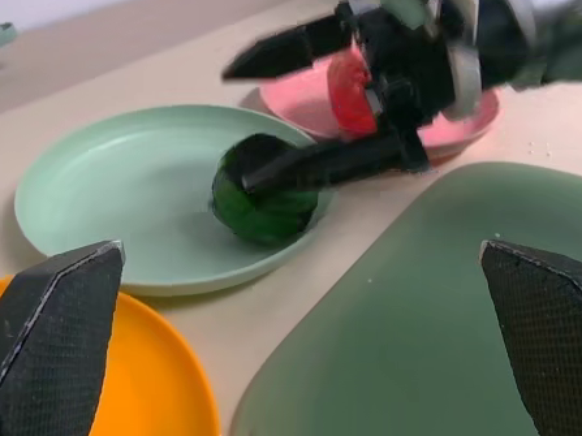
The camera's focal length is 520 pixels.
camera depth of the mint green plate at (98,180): 34 cm
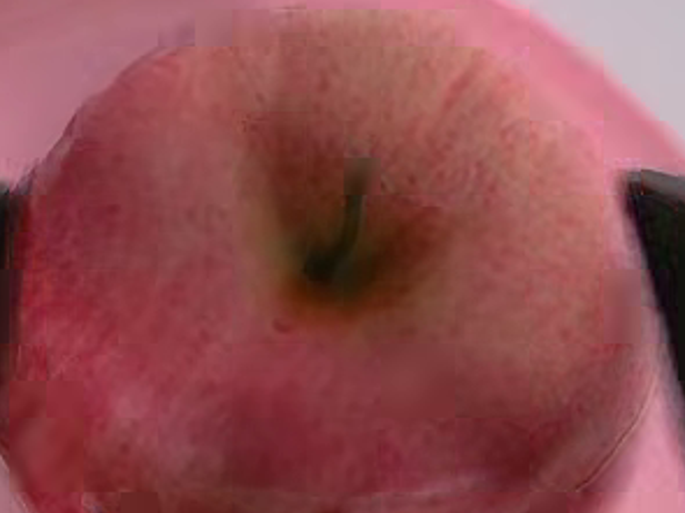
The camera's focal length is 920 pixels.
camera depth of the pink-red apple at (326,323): 9 cm
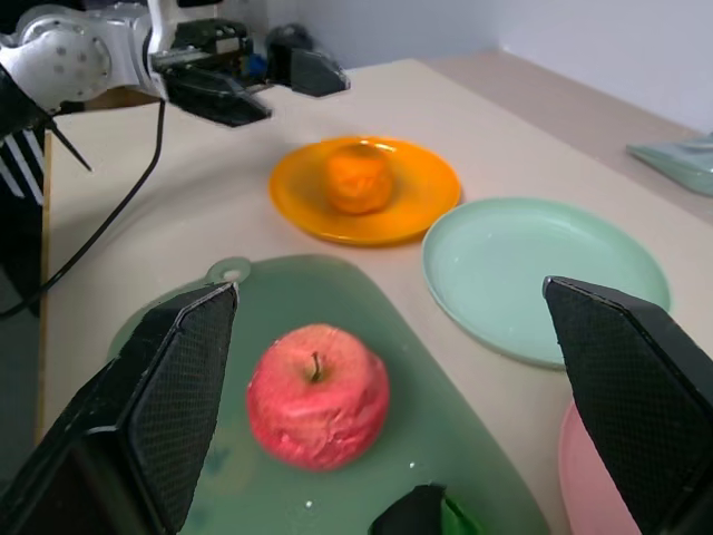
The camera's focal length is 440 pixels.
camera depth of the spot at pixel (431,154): 50 cm
